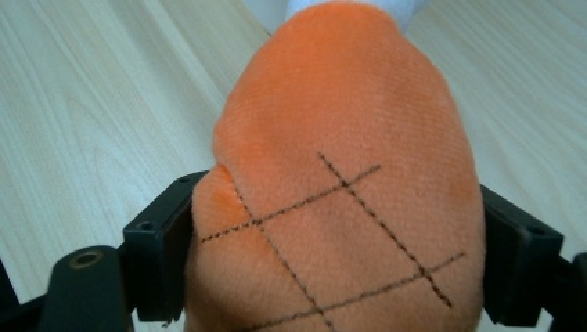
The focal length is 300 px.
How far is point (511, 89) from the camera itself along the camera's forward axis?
0.178m

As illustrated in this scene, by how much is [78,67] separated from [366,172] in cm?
20.9

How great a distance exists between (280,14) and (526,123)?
0.503 feet

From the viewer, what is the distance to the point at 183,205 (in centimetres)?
7.5

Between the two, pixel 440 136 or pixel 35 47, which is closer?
pixel 440 136

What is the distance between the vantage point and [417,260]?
0.192ft

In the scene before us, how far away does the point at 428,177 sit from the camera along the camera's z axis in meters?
0.060

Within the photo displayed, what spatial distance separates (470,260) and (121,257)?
74mm

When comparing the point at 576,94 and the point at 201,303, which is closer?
the point at 201,303

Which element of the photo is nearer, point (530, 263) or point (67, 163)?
point (530, 263)

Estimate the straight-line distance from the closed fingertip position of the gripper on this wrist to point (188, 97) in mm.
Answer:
110

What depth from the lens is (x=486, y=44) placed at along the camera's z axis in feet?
0.611

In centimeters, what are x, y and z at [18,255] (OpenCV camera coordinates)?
(-14.6, 4.8, 16.0)

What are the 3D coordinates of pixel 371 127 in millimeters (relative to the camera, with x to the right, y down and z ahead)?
(15, -7, 59)

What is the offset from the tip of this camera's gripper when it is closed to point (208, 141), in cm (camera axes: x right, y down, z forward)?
(-5.8, -2.0, 6.1)

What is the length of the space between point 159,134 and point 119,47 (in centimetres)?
6.9

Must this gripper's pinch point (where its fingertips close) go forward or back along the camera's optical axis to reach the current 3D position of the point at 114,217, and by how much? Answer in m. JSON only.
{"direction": "forward", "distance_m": 0.051}

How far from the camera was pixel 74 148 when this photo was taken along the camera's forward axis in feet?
0.572

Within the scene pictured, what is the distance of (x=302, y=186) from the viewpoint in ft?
0.198

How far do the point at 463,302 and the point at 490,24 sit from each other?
0.197 meters

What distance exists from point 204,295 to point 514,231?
0.231 ft

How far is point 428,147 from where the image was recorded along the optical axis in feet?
0.200

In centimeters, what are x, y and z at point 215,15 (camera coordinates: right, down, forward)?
(-5.1, -9.9, 19.7)

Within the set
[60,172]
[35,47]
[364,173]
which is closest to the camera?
[364,173]

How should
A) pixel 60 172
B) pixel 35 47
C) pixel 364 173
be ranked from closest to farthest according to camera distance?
pixel 364 173
pixel 60 172
pixel 35 47

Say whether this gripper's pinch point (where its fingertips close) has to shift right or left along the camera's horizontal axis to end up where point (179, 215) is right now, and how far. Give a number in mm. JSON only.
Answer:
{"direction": "left", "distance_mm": 36}

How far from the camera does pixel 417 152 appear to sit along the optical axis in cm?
6.0
